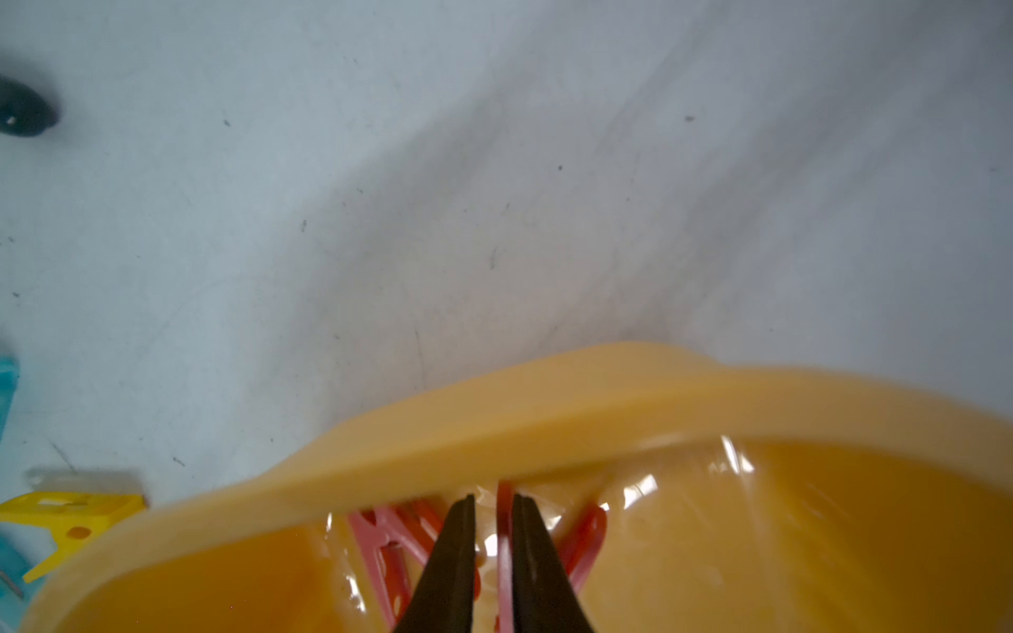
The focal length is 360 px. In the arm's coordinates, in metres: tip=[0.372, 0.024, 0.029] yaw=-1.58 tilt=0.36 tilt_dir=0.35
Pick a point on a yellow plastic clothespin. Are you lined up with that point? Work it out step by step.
Yellow plastic clothespin: pixel (75, 515)
Spot straight below the gripper: (498, 518)
Offset right in the picture: about -0.148 m
Offset up in the picture: about -0.017 m
Picture right, in the arm's axes = (cos(yaw), sin(yaw)) = (cos(-1.58), sin(-1.58)) = (-0.009, -1.000)
Picture up, in the arm's axes = (-sin(yaw), cos(yaw)) = (1.000, -0.009)
Move = offset right * picture right + offset up * picture up = -0.148 * (-0.009, -1.000) + (-0.017) * (1.000, -0.009) = (-0.016, 0.148) m
New position = tip + move = (0.372, 0.024) + (-0.016, 0.148) = (0.356, 0.172) m
Distance to move = sqrt((-0.016)^2 + 0.148^2) = 0.149 m
Lined up (within 0.02 m)? 0.149 >= 0.02, so no
